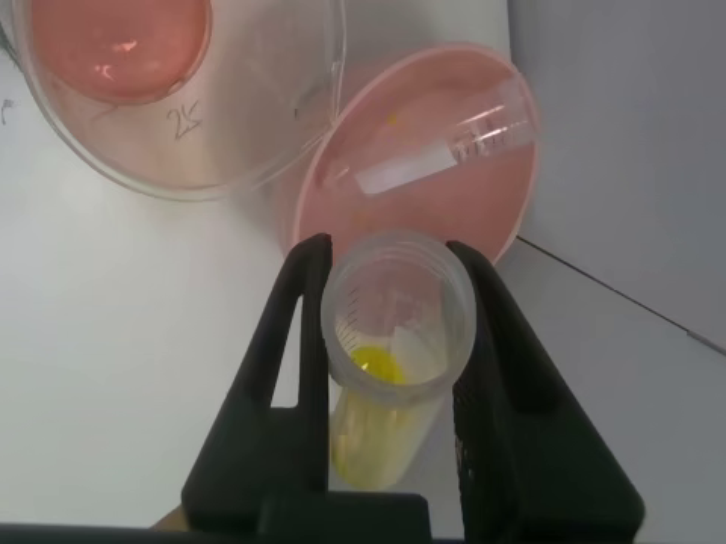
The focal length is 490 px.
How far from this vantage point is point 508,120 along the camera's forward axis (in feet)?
0.84

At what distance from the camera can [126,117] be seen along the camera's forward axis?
0.688 ft

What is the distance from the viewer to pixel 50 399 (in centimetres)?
25.2

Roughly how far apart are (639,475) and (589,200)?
0.19 meters

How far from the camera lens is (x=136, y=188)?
0.23 metres

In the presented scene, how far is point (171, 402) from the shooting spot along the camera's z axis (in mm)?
301

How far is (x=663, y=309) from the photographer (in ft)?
1.19

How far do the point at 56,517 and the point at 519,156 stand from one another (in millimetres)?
350

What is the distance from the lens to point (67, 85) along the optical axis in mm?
190

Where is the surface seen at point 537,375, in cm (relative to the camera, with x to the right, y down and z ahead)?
(2.9, 1.7, 8.2)

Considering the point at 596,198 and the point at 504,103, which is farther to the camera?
the point at 596,198

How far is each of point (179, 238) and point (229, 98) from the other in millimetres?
74

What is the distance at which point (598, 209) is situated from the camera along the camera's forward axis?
353 millimetres

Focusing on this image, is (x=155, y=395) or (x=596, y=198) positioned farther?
(x=596, y=198)

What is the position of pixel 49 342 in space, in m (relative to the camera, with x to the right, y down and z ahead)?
(-0.156, 0.035, 0.237)

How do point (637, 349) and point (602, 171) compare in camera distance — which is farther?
point (637, 349)

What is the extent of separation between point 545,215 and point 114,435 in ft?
1.16

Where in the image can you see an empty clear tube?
(446, 148)
